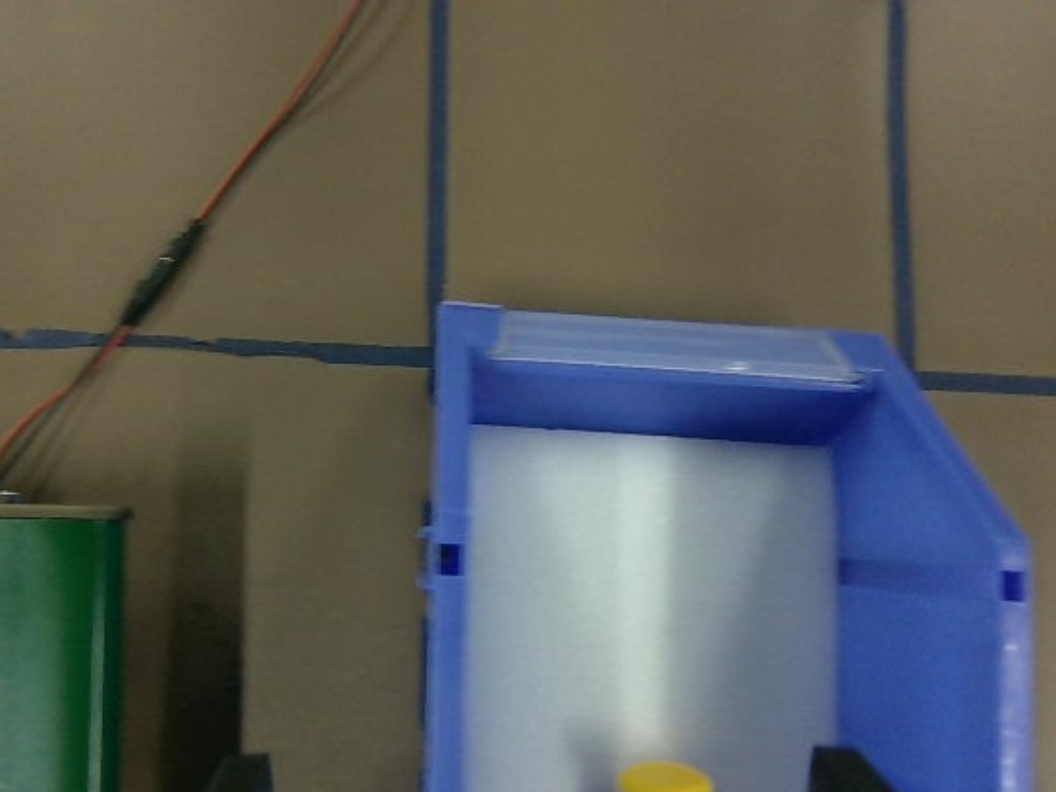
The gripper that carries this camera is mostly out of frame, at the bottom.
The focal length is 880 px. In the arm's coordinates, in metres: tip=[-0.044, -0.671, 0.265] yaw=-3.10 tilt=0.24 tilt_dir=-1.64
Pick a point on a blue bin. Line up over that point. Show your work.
Blue bin: pixel (931, 607)
Going straight down, the gripper lands at: (487, 652)
Offset right in the image ~ 0.173 m
Offset up in the image ~ 0.019 m
Image right, in the arm's axes = (cos(yaw), sin(yaw)) = (cos(-3.10), sin(-3.10)) = (-0.999, -0.042)
Image up, in the arm's axes = (-sin(yaw), cos(yaw)) = (0.042, -0.999)
Move = offset right * image right + offset up * image up = 0.173 * (-0.999, -0.042) + 0.019 * (0.042, -0.999) = (-0.172, -0.026) m
Target = tip + move = (-0.044, -0.671) + (-0.172, -0.026) = (-0.216, -0.697) m
Distance to move = sqrt((-0.172)**2 + (-0.026)**2) = 0.174 m
Lined up to begin with (within 0.02 m)? 0.174 >= 0.02, so no
